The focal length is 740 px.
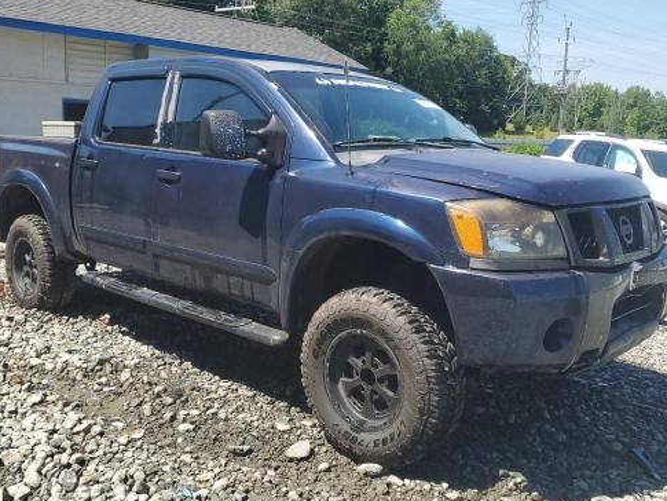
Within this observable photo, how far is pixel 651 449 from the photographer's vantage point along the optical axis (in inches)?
163

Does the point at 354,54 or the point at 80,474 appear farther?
the point at 354,54

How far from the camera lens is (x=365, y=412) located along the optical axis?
3787 mm

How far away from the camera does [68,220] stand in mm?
5610

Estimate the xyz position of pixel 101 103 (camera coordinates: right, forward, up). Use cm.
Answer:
(-173, 548, 109)

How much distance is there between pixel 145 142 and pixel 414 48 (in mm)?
54446

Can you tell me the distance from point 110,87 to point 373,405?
324cm

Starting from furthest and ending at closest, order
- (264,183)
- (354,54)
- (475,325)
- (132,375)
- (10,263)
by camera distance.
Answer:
(354,54) > (10,263) > (132,375) > (264,183) > (475,325)

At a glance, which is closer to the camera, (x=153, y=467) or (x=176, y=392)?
(x=153, y=467)

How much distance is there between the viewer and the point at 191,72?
4.82m

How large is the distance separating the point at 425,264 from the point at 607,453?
5.24 feet

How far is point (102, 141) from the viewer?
5.32m

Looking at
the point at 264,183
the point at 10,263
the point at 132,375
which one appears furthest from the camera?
the point at 10,263

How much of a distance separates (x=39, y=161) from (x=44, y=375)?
1879mm

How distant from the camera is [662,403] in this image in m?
4.80

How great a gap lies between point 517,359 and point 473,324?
0.25 metres

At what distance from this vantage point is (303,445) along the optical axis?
156 inches

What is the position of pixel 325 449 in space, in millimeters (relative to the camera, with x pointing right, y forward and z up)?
(-45, 3979, -1063)

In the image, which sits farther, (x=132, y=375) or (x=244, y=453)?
(x=132, y=375)

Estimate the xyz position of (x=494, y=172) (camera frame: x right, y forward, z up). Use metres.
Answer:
(0.78, 3.62, 0.38)

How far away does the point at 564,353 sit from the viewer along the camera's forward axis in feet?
11.0

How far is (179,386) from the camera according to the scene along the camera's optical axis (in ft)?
15.5

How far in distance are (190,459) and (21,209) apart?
11.9 feet
